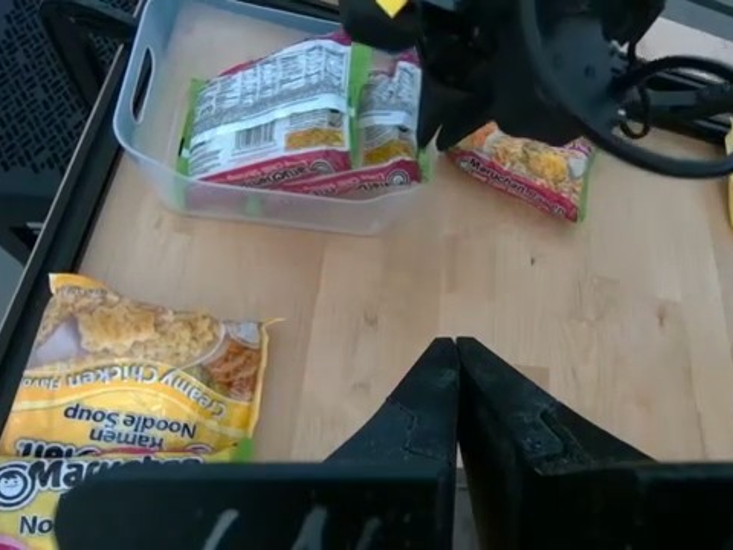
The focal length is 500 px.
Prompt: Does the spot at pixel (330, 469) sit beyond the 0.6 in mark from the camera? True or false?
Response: True.

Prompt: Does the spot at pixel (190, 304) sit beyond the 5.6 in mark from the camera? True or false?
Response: True.

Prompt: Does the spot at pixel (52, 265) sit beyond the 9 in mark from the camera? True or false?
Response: True.

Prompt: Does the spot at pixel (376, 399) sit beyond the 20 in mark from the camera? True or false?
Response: False.

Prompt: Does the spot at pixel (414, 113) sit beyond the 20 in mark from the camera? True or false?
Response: False.

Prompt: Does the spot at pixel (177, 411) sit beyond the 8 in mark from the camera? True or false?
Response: True.

